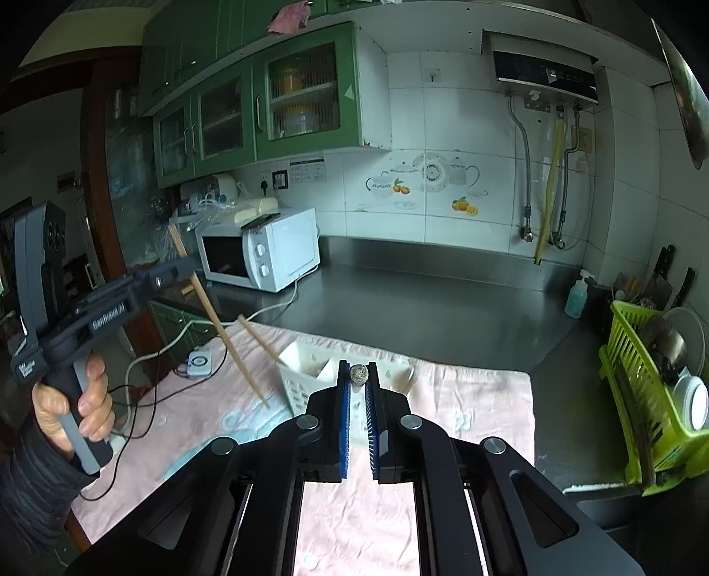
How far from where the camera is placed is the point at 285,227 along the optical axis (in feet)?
2.98

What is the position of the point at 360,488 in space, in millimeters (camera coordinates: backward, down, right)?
(-335, 275, 9)

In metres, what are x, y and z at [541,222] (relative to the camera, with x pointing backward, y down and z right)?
(-0.785, -0.287, 0.679)

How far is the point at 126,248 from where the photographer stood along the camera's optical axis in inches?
41.22

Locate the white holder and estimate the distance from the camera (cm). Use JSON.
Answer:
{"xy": [301, 377], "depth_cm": 37.5}

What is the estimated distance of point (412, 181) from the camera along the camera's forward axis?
3.054 ft

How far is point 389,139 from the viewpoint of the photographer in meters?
0.85

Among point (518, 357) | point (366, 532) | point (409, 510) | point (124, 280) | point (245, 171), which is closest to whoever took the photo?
point (124, 280)

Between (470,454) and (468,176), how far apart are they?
3.246 ft

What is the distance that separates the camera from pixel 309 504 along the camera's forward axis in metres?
0.31

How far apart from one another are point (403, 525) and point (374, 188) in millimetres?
1038

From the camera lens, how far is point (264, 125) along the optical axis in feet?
2.31

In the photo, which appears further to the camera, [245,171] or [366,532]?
[245,171]

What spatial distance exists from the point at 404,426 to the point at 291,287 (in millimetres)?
953

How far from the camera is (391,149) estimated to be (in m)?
0.90

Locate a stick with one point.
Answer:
(357,373)

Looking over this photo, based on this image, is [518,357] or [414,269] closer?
[518,357]

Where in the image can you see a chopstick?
[215,318]

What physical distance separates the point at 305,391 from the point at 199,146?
1028 millimetres

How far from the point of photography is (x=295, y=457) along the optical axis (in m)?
0.06

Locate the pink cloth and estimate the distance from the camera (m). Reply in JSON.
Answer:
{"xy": [466, 399], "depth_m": 0.470}
